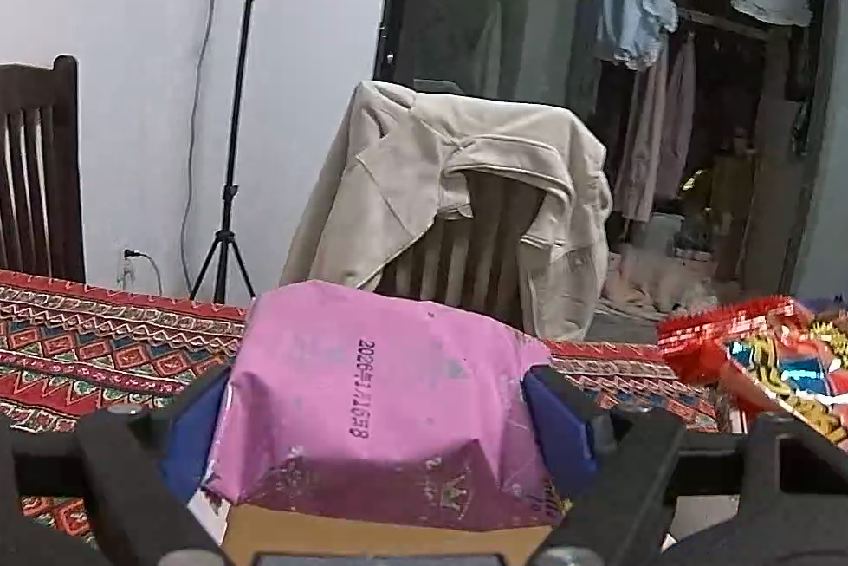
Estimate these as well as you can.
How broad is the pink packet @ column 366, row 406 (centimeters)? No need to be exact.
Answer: 6 cm
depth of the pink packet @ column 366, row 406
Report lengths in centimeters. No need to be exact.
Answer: 13 cm
